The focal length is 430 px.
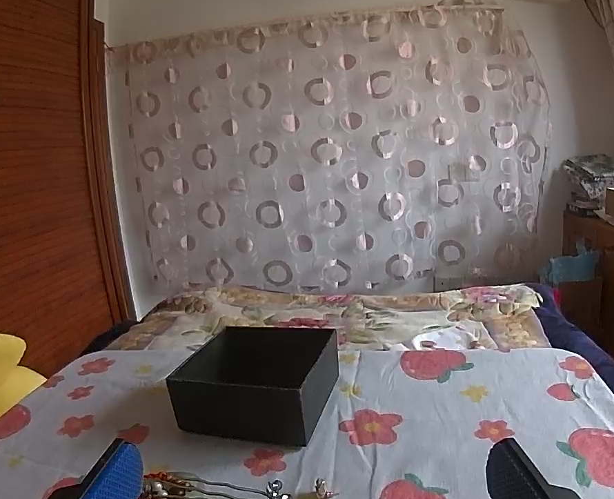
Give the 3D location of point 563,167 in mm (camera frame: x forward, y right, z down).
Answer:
(1987, 1371, -504)

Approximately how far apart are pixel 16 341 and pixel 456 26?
228.3 cm

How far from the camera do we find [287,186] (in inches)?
87.82

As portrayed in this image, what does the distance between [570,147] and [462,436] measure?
7.301ft

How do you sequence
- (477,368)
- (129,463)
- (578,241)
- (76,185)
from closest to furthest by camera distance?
1. (129,463)
2. (477,368)
3. (76,185)
4. (578,241)

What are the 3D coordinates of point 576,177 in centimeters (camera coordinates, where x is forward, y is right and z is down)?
(188.9, 139.0, -44.0)

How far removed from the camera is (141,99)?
222.7cm

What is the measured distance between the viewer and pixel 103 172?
4.537 feet

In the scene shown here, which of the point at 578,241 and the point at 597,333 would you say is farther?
the point at 578,241

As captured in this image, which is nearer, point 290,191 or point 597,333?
point 597,333

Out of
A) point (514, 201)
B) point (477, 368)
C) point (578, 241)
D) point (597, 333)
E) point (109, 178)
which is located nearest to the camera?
point (477, 368)

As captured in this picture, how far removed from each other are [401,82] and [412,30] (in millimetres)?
308

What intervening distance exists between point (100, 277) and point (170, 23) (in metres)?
1.63

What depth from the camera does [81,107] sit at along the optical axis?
4.143ft

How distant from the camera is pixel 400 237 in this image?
220.3 cm

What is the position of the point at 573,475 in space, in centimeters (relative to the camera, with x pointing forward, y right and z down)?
(24.0, 20.4, 16.1)

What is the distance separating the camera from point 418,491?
0.26 metres

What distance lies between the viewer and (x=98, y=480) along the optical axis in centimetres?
7.8

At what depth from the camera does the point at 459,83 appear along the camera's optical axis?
199.1 cm

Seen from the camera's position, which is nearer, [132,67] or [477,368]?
[477,368]

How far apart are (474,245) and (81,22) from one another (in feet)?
6.80

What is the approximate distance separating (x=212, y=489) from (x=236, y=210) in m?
2.07

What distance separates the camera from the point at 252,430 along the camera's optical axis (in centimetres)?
33.2
